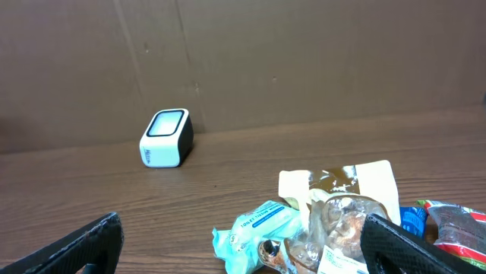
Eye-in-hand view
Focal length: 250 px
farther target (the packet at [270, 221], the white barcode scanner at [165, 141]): white barcode scanner
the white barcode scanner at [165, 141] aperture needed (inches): 4
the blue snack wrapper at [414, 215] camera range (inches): 10
